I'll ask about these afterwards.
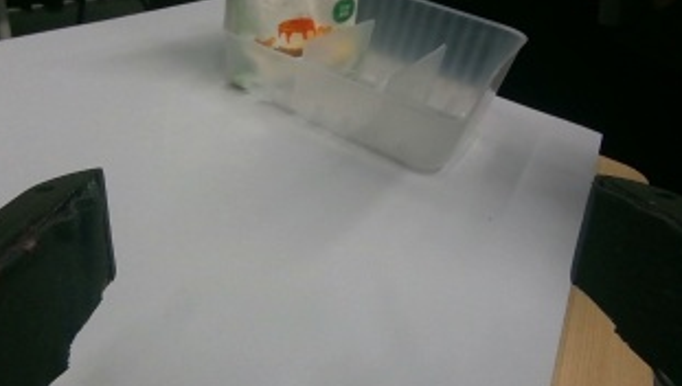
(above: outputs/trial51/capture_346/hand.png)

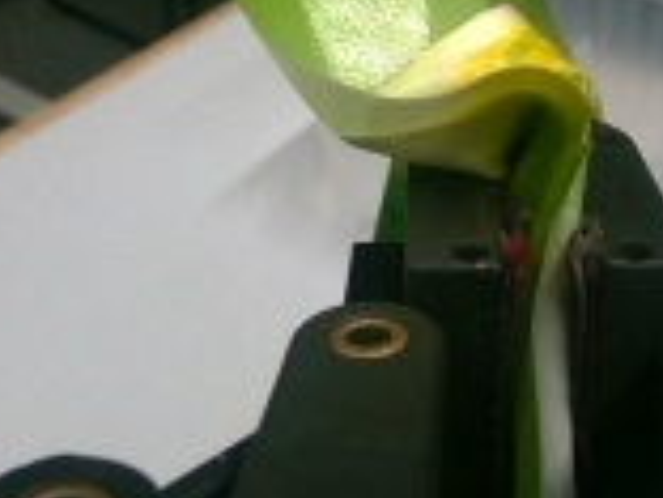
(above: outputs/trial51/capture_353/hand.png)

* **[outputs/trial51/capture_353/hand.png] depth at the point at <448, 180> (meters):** 0.094
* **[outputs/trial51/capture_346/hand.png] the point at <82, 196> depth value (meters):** 0.074
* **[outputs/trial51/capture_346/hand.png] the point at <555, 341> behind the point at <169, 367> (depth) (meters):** 0.064
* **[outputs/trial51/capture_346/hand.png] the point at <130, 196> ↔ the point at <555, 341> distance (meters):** 0.253
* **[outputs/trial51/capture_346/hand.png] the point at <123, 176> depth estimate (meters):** 0.293
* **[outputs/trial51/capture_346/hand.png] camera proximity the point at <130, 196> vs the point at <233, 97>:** point at <130, 196>
